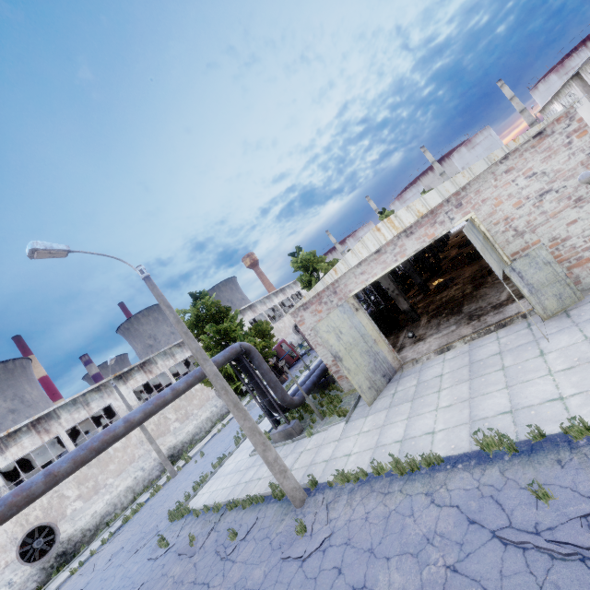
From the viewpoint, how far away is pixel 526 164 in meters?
9.25

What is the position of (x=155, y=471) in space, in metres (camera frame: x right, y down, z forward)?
(-12.35, 15.62, 26.09)

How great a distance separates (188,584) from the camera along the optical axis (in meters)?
9.08

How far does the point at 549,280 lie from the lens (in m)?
8.90

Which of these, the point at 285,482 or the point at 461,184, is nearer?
the point at 285,482

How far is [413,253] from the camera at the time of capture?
11.6 m

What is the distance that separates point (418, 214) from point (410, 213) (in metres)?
0.29

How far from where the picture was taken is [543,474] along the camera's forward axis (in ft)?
16.9

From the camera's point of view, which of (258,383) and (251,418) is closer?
(251,418)

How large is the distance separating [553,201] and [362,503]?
10492mm

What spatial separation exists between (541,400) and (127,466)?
96.9ft

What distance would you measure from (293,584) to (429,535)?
10.9 feet

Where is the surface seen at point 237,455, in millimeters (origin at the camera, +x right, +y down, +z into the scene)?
(-3412, 9526, 17469)

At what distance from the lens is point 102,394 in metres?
26.5

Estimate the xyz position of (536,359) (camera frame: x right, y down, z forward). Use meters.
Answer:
(6.55, 1.73, 7.98)

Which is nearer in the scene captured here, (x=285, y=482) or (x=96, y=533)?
(x=285, y=482)

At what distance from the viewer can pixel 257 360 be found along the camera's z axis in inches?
585

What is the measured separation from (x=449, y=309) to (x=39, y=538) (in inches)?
1172

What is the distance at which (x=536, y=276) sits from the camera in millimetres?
8969

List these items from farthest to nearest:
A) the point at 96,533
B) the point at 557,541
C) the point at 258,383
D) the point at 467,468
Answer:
the point at 96,533 > the point at 258,383 > the point at 467,468 > the point at 557,541

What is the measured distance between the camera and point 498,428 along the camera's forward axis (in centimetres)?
672

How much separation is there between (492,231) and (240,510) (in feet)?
44.9

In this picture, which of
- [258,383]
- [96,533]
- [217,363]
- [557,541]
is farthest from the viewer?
[96,533]
